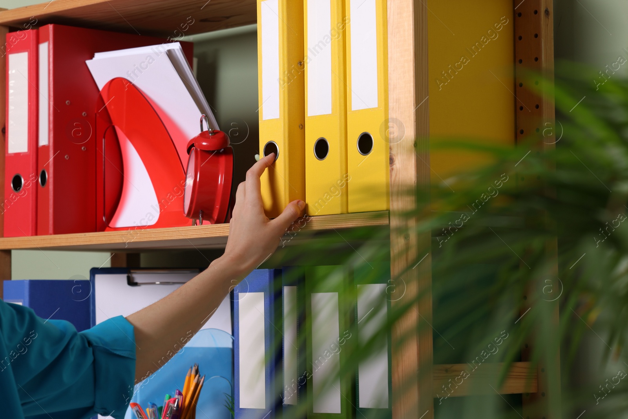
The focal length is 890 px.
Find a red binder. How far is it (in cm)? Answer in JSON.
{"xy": [73, 124], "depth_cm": 137.7}
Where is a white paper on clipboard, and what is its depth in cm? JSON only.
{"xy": [147, 295], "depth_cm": 143.6}
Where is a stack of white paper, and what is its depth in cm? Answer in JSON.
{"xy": [171, 108], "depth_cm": 135.7}
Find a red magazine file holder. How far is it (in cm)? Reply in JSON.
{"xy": [148, 149], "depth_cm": 140.1}
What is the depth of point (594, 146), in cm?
65.3
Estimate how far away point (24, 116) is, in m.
1.383
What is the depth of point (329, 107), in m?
1.087
